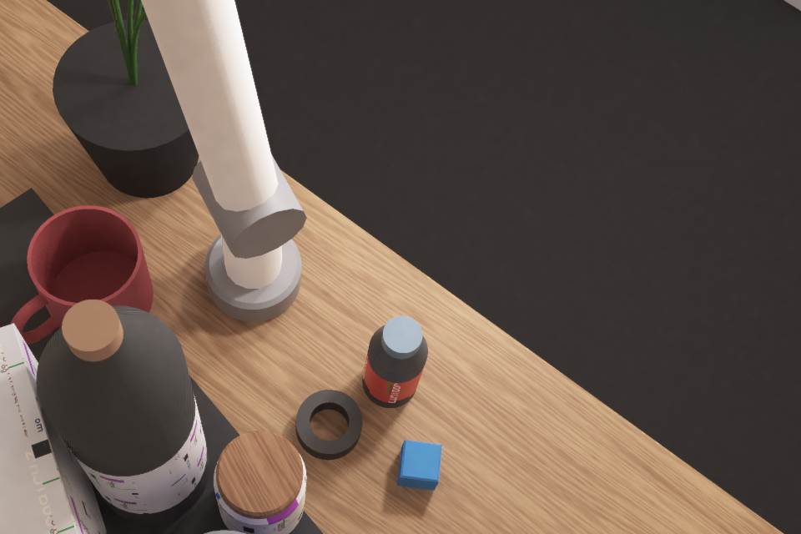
How far is it from the surface at [417, 439] over to the bottle at [395, 362]? Reply in plain English.
Approximately 10.2 centimetres.
I'd like the distance from the camera to the mug at [84, 266]. Reply in plain English.
About 92.1 centimetres from the camera.
distance from camera to the bottle at [395, 362]? Reply in plain English.
The bottle at [395, 362] sits about 82.1 centimetres away.
I'd like to know which is nearer the camera: the surface at [585, 83] or the block at [419, 465]. Reply in plain English.
The block at [419, 465].
Kindly provide the distance between the mug at [84, 266] and the block at [419, 465]. Reply in plain English.
Approximately 33.2 centimetres.
Could you tell me how far apart the surface at [108, 486] and the surface at [418, 359] really are? Reply in plain English.
Around 24.5 centimetres, point to point.
Identify whichever of the surface at [417, 439] and the surface at [108, 486] lies farther from the camera. Reply in plain English.
Farther: the surface at [417, 439]
What's nearer the camera in this picture, the surface at [392, 220] or the surface at [418, 359]? Reply in plain English.
The surface at [418, 359], it seems.
